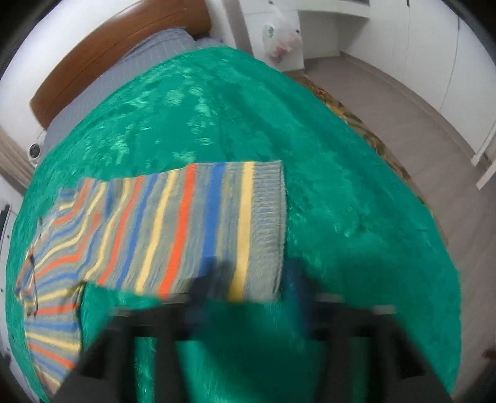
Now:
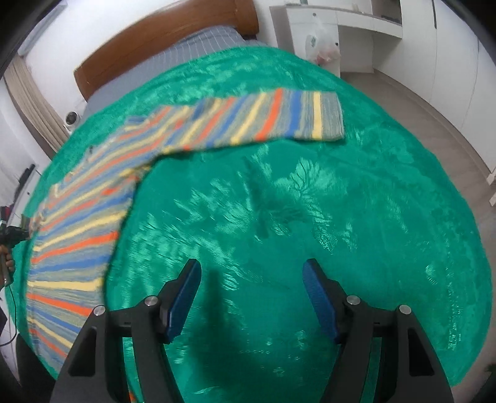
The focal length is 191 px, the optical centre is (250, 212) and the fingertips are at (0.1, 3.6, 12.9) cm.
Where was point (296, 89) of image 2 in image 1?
[218, 158]
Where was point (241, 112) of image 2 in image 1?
[146, 218]
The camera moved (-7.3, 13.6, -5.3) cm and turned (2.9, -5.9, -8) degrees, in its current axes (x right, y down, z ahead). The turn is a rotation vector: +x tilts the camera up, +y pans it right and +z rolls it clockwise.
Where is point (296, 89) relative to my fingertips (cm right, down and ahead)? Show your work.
In image 1: (218, 158)
Lens distortion: too large to triangulate
Estimated depth ≈ 23.6 cm
Right of the camera ≈ 6.8 cm
Down from the camera ≈ -18.4 cm
From the fingertips = (right, down, depth) - fingertips = (6.8, -18.4, 23.6) - (0.1, 3.6, 12.9) = (6.7, -22.0, 10.7) cm
Would closing now pinch that exact spot? no
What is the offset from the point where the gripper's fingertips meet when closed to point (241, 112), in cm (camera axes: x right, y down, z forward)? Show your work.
In image 1: (146, 218)
Lens distortion: too large to triangulate
Estimated depth ≈ 23.2 cm
Right of the camera ≈ -1.2 cm
Down from the camera ≈ -13.4 cm
From the fingertips = (right, down, depth) - fingertips = (-1.2, -13.4, 23.2) - (0.1, 3.6, 12.9) = (-1.3, -17.0, 10.3) cm
Would closing now pinch that exact spot? no
